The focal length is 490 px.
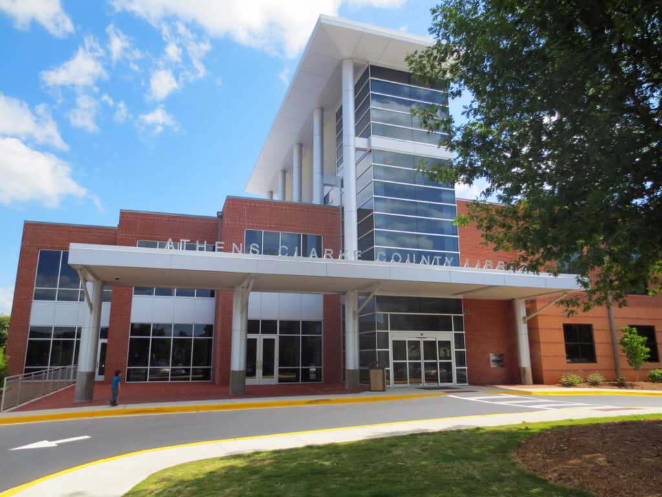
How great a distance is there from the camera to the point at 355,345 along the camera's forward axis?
2169 centimetres

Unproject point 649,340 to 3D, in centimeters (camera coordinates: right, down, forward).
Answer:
(1830, 526, 2834)

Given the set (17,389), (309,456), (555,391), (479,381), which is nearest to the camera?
(309,456)

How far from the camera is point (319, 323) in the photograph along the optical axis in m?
27.1

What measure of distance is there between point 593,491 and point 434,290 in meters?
18.0

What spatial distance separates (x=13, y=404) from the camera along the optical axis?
17.1 m

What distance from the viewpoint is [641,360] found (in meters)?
26.1

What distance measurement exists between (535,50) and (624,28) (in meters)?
1.68

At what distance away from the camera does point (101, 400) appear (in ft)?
60.0

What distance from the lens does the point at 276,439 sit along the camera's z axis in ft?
34.2

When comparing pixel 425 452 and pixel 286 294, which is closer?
pixel 425 452

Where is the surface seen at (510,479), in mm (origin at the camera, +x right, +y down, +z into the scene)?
(2332, 3004, 6410)

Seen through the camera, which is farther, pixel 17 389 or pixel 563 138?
pixel 17 389

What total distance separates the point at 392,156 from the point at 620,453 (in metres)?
20.2

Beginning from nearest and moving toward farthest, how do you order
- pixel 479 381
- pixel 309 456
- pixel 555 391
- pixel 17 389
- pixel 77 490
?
pixel 77 490
pixel 309 456
pixel 17 389
pixel 555 391
pixel 479 381

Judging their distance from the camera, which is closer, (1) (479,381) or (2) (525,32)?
(2) (525,32)

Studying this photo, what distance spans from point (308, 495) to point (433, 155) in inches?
918

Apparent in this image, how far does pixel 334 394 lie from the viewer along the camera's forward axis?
1962cm

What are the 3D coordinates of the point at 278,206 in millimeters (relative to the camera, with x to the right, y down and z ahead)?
(-2928, -2317, 27406)

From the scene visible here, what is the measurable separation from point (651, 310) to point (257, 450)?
1097 inches

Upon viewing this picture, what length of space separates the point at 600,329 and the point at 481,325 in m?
7.13

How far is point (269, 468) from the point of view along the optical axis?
739 centimetres

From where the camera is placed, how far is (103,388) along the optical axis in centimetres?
2366
